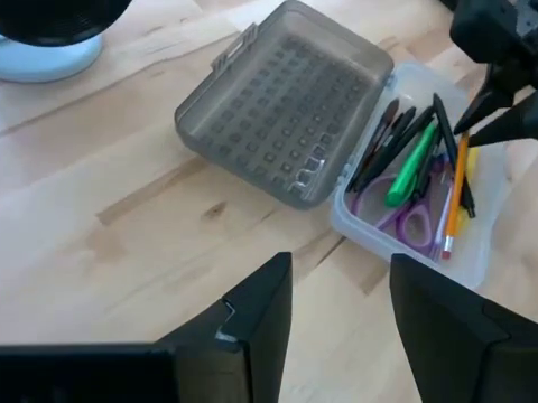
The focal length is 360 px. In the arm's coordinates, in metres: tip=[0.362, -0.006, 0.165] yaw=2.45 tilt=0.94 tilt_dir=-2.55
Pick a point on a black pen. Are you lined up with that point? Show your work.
Black pen: at (466, 197)
Going straight down, the gripper lands at: (236, 352)
Error right in the picture ≈ 0.200 m
Error up in the picture ≈ 0.145 m
Picture right, in the arm's axes = (cos(yaw), sin(yaw)) = (cos(2.45), sin(2.45)) = (-0.770, 0.638)
Picture up, in the arm's axes = (-sin(yaw), cos(yaw)) = (-0.638, -0.770)
Move = error right * picture right + error up * picture up = 0.200 * (-0.770, 0.638) + 0.145 * (-0.638, -0.770) = (-0.247, 0.016) m
New position = tip + move = (0.362, -0.006) + (-0.247, 0.016) = (0.115, 0.010) m
Length of the move = sqrt((-0.247)^2 + 0.016^2) = 0.248 m
Lined up (within 0.02 m)? 0.248 >= 0.02, so no
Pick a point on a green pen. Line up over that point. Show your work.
Green pen: at (404, 185)
Going straight down, the gripper lands at: (236, 352)
Error right in the picture ≈ 0.130 m
Error up in the picture ≈ 0.143 m
Picture right, in the arm's axes = (cos(yaw), sin(yaw)) = (cos(2.45), sin(2.45)) = (-0.770, 0.638)
Picture up, in the arm's axes = (-sin(yaw), cos(yaw)) = (-0.638, -0.770)
Move = error right * picture right + error up * picture up = 0.130 * (-0.770, 0.638) + 0.143 * (-0.638, -0.770) = (-0.191, -0.027) m
New position = tip + move = (0.362, -0.006) + (-0.191, -0.027) = (0.171, -0.033) m
Length of the move = sqrt((-0.191)^2 + (-0.027)^2) = 0.193 m
Lined up before the move (within 0.02 m)? 0.193 >= 0.02, so no
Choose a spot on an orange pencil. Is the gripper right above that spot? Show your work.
Orange pencil: at (452, 228)
Going straight down, the gripper lands at: (236, 352)
Error right in the picture ≈ 0.179 m
Error up in the picture ≈ 0.110 m
Picture right, in the arm's axes = (cos(yaw), sin(yaw)) = (cos(2.45), sin(2.45)) = (-0.770, 0.638)
Picture up, in the arm's axes = (-sin(yaw), cos(yaw)) = (-0.638, -0.770)
Move = error right * picture right + error up * picture up = 0.179 * (-0.770, 0.638) + 0.110 * (-0.638, -0.770) = (-0.208, 0.030) m
New position = tip + move = (0.362, -0.006) + (-0.208, 0.030) = (0.154, 0.024) m
Length of the move = sqrt((-0.208)^2 + 0.030^2) = 0.210 m
Lined up (within 0.02 m)? 0.210 >= 0.02, so no
